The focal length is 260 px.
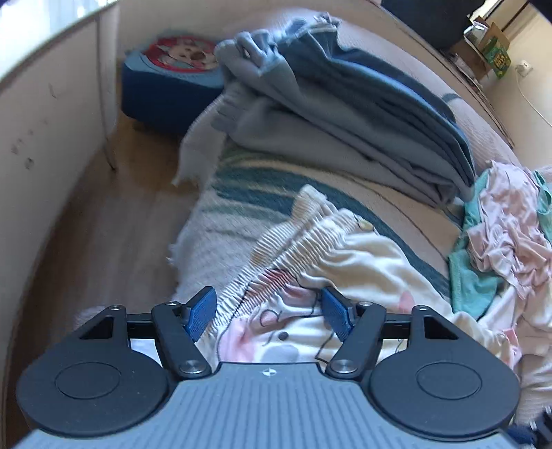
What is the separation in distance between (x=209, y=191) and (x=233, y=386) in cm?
20.9

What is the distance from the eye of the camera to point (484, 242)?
0.26m

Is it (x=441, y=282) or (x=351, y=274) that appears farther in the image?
(x=441, y=282)

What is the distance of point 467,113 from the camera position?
416 mm

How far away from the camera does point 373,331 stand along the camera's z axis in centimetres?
7.4

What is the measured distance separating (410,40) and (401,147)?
547mm

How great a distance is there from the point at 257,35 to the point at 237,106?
3.46 inches

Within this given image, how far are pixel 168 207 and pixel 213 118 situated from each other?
0.39 m

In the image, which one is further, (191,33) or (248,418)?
(191,33)

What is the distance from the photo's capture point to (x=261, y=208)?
20.2cm

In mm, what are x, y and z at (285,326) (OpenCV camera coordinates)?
(10, 57, 146)

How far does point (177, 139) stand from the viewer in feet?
2.13

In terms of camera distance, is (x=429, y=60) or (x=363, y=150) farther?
(x=429, y=60)

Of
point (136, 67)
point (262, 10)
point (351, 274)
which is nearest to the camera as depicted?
point (351, 274)

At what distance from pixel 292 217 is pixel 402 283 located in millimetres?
93

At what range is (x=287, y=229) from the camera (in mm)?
173

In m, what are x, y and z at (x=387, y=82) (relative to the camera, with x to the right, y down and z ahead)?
(0.111, -0.138, 0.191)

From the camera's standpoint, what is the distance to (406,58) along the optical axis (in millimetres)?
381

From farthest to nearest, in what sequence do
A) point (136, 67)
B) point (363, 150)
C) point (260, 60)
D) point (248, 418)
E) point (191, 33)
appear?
1. point (191, 33)
2. point (136, 67)
3. point (363, 150)
4. point (260, 60)
5. point (248, 418)

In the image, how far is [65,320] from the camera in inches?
15.08

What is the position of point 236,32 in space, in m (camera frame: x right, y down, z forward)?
(-0.080, -0.500, 0.507)

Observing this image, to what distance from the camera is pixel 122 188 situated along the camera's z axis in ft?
1.79

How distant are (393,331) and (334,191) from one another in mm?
147
